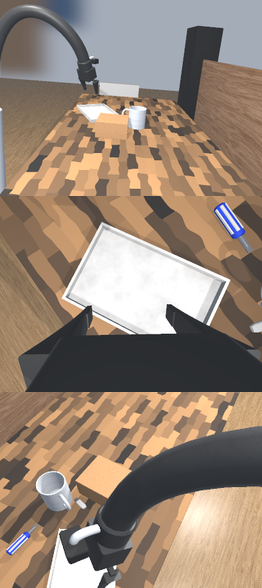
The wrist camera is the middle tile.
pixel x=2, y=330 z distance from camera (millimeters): 890
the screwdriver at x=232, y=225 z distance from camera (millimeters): 257
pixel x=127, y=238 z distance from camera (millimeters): 260
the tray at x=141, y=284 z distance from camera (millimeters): 261
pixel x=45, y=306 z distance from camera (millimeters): 910
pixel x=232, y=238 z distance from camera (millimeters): 267
